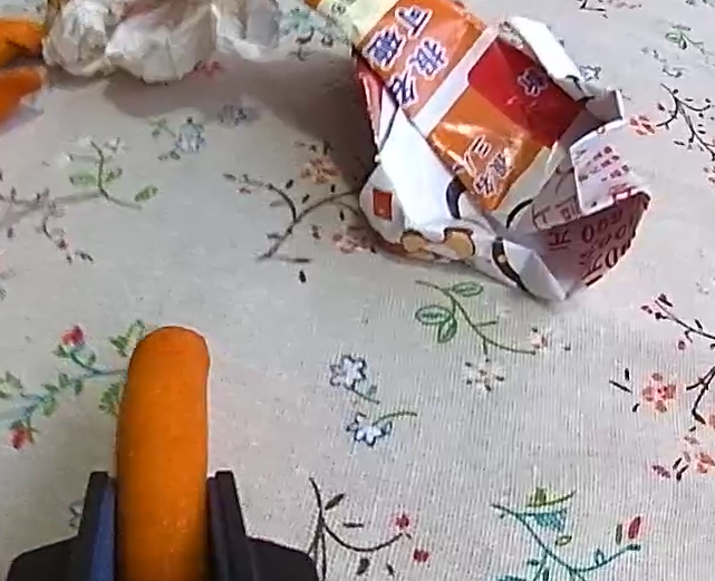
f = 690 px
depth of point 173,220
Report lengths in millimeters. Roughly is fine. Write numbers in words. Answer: one hundred eighty-one millimetres
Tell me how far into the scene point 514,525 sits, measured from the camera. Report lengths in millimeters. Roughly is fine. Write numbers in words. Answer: one hundred thirty-two millimetres
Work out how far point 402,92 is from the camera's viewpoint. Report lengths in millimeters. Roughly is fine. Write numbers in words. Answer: one hundred eighty millimetres
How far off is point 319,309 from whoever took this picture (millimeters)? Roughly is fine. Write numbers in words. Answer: one hundred sixty-five millimetres
